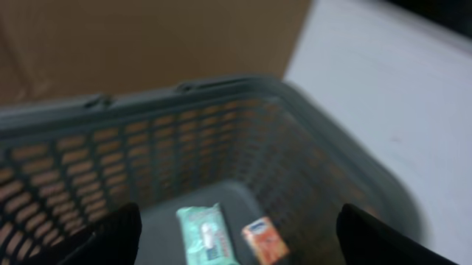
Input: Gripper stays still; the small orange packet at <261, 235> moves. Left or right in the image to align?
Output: left
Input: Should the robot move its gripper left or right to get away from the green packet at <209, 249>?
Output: right
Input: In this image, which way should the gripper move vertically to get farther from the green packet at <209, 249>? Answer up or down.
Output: up
